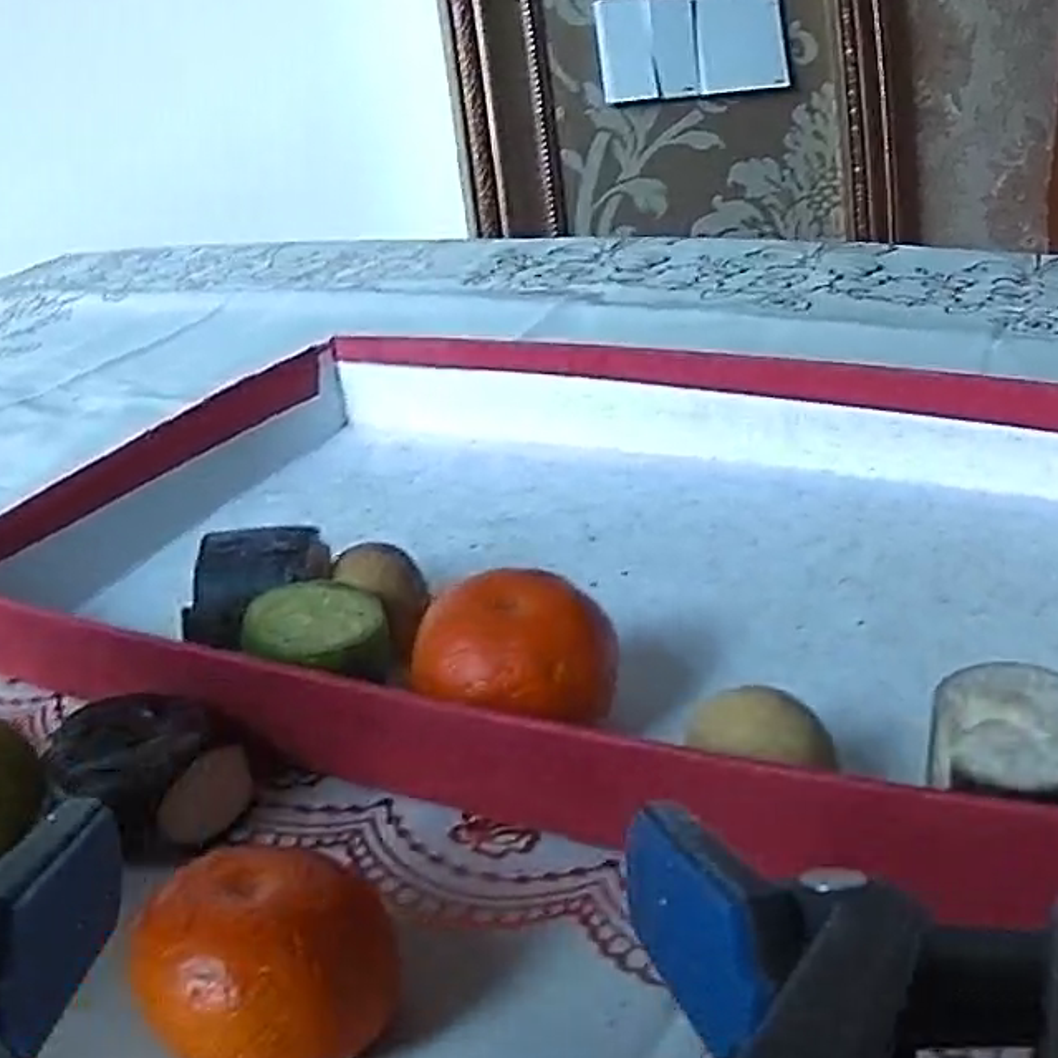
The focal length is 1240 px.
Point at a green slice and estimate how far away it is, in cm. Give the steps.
Pixel: (312, 620)
Endpoints: (247, 610), (390, 638)
Apparent span = sqrt((390 - 247)^2 + (638 - 610)^2) = 146 px
True span ≈ 3.3 cm
Depth = focal length * true span / apparent span = 1240 * 3.3 / 146 = 28.0 cm
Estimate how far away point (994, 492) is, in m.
0.329
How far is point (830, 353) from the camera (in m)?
0.471
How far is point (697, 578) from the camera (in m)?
0.318
